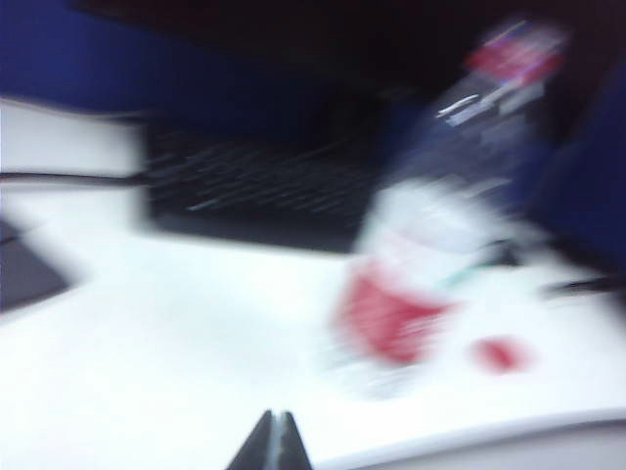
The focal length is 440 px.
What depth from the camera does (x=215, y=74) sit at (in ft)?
1.78

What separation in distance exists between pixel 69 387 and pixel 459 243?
0.20m

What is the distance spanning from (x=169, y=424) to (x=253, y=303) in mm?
113

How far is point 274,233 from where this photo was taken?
1.282ft

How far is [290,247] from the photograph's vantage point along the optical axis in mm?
399

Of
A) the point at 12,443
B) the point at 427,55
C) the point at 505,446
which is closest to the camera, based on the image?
the point at 12,443

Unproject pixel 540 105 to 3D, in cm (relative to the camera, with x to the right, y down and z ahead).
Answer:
(27.9, -16.7, 56.9)

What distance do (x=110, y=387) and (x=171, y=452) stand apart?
0.05 m

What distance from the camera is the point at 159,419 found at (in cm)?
22.3

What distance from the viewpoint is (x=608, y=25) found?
53.1 centimetres

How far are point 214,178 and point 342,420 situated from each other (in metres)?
0.25

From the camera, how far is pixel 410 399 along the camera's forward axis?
294 mm

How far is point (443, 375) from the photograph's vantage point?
1.071 feet

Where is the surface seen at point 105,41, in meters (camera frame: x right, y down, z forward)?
(-0.235, -0.211, 0.485)

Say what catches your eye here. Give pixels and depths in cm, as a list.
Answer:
- bottle (430,225): 21.3 cm
- cap (501,355): 37.2 cm

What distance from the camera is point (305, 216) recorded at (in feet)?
1.37

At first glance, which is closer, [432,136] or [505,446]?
[432,136]

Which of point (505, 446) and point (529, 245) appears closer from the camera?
point (505, 446)
